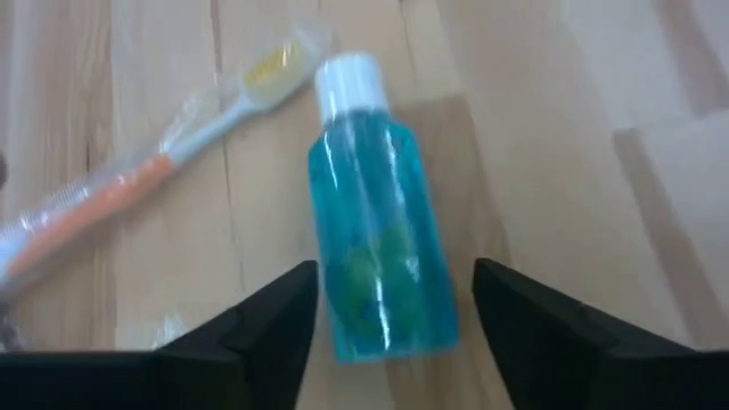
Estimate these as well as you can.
<question>Should the arm shift up or down, in the image from its camera, to be aimed at the blue mouthwash bottle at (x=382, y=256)?</question>
<answer>I'd say up.</answer>
